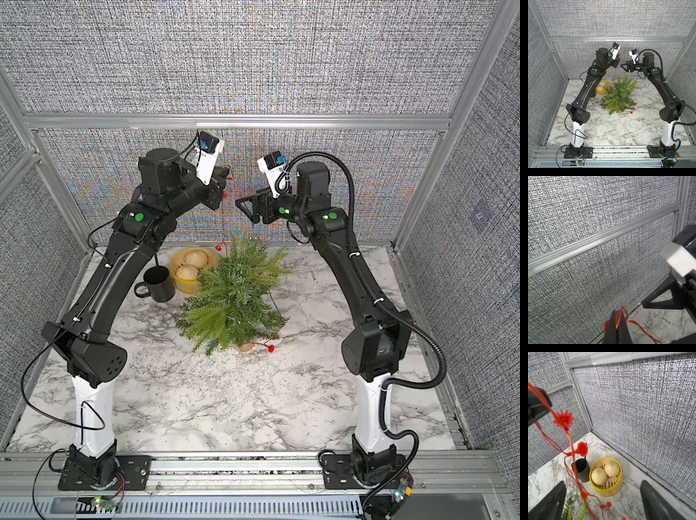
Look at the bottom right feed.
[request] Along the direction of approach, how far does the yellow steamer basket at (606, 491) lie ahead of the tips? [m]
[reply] Estimated 0.199 meters.
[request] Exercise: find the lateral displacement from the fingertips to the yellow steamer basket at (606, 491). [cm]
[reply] From here, 1.0 centimeters right.
